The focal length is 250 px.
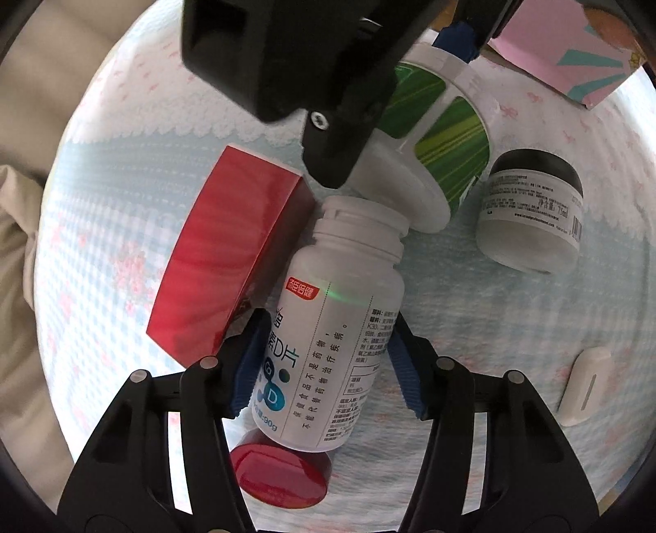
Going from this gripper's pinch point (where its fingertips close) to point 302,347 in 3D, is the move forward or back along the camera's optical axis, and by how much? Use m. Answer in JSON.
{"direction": "back", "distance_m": 0.046}

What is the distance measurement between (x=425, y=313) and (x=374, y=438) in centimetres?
8.5

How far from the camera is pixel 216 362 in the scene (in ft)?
0.237

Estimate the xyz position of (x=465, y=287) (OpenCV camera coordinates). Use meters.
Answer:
(0.075, 0.019, 0.123)

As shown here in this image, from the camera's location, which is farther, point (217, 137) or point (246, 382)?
point (217, 137)

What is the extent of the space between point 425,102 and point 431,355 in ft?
0.288

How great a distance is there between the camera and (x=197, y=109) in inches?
5.90

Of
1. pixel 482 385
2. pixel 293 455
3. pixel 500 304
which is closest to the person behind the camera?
pixel 482 385

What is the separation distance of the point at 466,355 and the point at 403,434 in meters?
0.062

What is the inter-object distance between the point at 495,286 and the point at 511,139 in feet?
0.332

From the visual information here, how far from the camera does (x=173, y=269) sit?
9.8 centimetres

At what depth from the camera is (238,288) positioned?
92 mm

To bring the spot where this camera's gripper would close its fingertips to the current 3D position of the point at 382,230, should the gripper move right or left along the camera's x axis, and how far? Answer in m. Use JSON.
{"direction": "right", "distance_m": 0.020}

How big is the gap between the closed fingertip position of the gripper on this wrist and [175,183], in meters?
0.137

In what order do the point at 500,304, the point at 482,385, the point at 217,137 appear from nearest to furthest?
the point at 482,385 → the point at 500,304 → the point at 217,137

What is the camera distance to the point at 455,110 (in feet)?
0.225

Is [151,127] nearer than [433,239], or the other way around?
[433,239]

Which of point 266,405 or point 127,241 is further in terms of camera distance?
point 127,241

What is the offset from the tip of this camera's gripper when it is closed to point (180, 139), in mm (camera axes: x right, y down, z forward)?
(-110, -119, 20)

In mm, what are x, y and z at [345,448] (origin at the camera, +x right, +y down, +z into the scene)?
(11, 123, 123)

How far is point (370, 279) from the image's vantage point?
0.285ft

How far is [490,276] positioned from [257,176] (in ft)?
0.432

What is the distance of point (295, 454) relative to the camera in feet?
0.292

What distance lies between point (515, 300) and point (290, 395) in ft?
0.434

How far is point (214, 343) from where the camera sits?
92 mm

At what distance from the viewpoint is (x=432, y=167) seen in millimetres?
75

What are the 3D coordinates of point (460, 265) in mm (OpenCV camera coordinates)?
(72, 7, 125)
